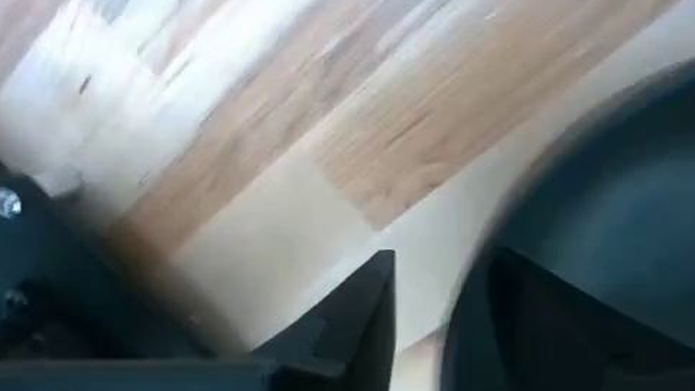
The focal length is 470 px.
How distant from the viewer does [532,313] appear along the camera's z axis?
0.076m

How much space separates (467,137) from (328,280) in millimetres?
77

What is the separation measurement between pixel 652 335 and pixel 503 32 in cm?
10.8

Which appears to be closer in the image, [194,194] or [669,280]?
[669,280]

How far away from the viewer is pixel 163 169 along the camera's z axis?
0.609ft

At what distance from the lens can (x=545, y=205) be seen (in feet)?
0.444

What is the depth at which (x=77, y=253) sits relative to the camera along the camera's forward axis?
177 mm

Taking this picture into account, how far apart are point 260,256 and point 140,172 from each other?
0.184 ft

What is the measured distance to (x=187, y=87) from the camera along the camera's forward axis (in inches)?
6.80

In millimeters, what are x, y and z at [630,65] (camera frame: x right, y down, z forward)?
(88, -41, 136)

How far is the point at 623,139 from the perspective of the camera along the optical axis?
126mm

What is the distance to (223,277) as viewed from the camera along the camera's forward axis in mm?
196

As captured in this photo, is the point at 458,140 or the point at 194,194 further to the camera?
the point at 194,194

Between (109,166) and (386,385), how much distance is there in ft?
0.491

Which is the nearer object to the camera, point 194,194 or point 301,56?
point 301,56

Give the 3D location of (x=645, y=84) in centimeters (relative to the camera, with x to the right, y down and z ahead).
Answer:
(9.3, -3.5, 13.7)

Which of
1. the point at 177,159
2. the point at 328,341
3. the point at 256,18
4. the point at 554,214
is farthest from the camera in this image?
the point at 177,159

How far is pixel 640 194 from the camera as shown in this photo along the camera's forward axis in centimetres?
13.3

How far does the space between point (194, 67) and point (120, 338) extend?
105 mm

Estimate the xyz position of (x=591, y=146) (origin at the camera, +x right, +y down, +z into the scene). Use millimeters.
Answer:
(70, -14, 128)

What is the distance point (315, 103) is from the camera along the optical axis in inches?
6.45

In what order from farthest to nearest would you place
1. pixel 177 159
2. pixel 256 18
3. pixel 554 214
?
pixel 177 159, pixel 256 18, pixel 554 214

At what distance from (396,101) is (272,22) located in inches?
1.93
